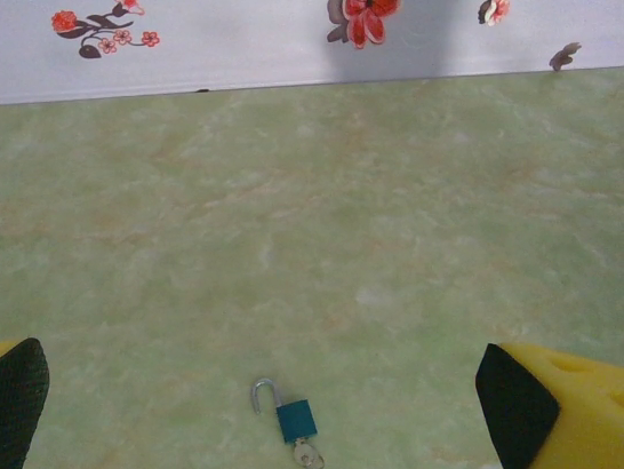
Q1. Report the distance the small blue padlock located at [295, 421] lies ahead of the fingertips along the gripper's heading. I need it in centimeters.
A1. about 13.6 cm

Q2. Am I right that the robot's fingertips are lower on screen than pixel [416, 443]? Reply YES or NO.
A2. NO

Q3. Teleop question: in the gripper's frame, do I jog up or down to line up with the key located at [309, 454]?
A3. down

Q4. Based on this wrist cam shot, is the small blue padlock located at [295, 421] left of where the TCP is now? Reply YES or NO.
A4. NO

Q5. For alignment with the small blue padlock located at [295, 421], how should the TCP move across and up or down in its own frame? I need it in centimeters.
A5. 2.3 cm right, 22.9 cm down

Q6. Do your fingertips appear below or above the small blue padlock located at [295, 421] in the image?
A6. above

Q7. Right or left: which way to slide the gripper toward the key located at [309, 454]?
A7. right

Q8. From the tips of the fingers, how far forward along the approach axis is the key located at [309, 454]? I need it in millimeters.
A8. about 119 mm

